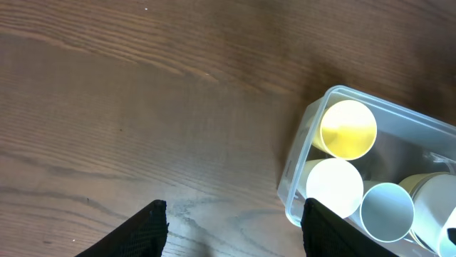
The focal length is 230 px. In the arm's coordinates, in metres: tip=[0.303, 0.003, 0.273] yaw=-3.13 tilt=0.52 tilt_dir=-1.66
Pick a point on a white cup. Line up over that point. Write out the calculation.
White cup: pixel (383, 214)
Spot straight below the gripper: (218, 159)
Offset right in the picture ≈ 0.234 m
Offset up in the picture ≈ -0.073 m
Picture right, in the arm's axes = (cos(yaw), sin(yaw)) = (cos(-3.13), sin(-3.13)) = (-1.000, -0.012)
Picture up, in the arm's axes = (-sin(yaw), cos(yaw)) = (0.012, -1.000)
Move = offset right · picture right + offset up · picture up = 0.234 · (-1.000, -0.012) + (-0.073) · (0.012, -1.000) = (-0.235, 0.070) m
Goal = tip + move = (0.303, 0.003) + (-0.235, 0.070) = (0.068, 0.073) m
Length of the move = √((-0.235)² + 0.070²) = 0.245 m
Lined up to begin with (within 0.02 m)? 0.245 ≥ 0.02, so no
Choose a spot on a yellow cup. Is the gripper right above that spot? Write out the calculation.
Yellow cup: pixel (345, 135)
Spot straight below the gripper: (218, 159)
Offset right in the picture ≈ 0.176 m
Offset up in the picture ≈ 0.039 m
Picture right, in the arm's axes = (cos(yaw), sin(yaw)) = (cos(-3.13), sin(-3.13)) = (-1.000, -0.012)
Picture up, in the arm's axes = (-sin(yaw), cos(yaw)) = (0.012, -1.000)
Move = offset right · picture right + offset up · picture up = 0.176 · (-1.000, -0.012) + 0.039 · (0.012, -1.000) = (-0.176, -0.041) m
Goal = tip + move = (0.303, 0.003) + (-0.176, -0.041) = (0.127, -0.038) m
Length of the move = √((-0.176)² + (-0.041)²) = 0.181 m
Lined up (within 0.02 m)? 0.181 ≥ 0.02, so no
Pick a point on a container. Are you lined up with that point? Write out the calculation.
Container: pixel (414, 148)
Spot straight below the gripper: (218, 159)
Offset right in the picture ≈ 0.332 m
Offset up in the picture ≈ 0.020 m
Picture right, in the arm's axes = (cos(yaw), sin(yaw)) = (cos(-3.13), sin(-3.13)) = (-1.000, -0.012)
Picture up, in the arm's axes = (-sin(yaw), cos(yaw)) = (0.012, -1.000)
Move = offset right · picture right + offset up · picture up = 0.332 · (-1.000, -0.012) + 0.020 · (0.012, -1.000) = (-0.332, -0.024) m
Goal = tip + move = (0.303, 0.003) + (-0.332, -0.024) = (-0.029, -0.021) m
Length of the move = √((-0.332)² + (-0.024)²) = 0.333 m
Lined up (within 0.02 m)? 0.333 ≥ 0.02, so no
